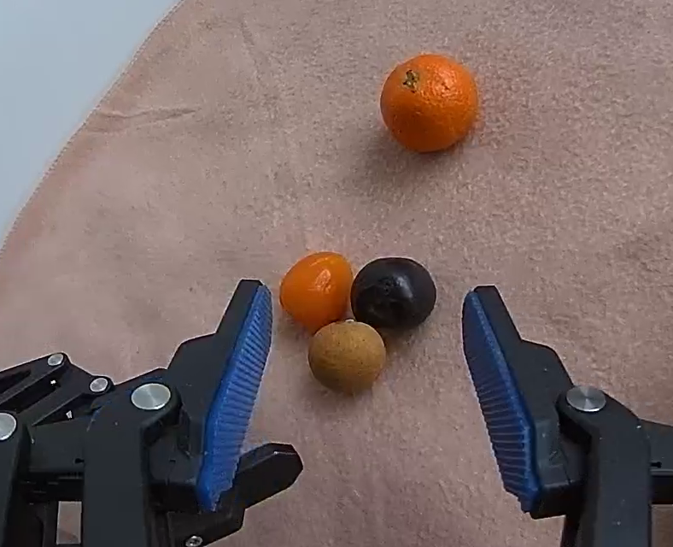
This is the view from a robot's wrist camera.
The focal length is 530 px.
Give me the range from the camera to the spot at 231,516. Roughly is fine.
About 13 cm
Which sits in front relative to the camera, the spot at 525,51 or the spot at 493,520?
The spot at 493,520
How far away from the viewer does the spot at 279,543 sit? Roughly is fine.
About 17 cm
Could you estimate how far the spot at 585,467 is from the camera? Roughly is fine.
About 7 cm
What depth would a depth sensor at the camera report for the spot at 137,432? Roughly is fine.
About 7 cm
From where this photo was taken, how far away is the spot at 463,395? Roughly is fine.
About 16 cm
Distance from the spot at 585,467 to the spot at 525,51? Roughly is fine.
About 17 cm
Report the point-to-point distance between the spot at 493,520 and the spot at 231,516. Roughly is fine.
About 8 cm
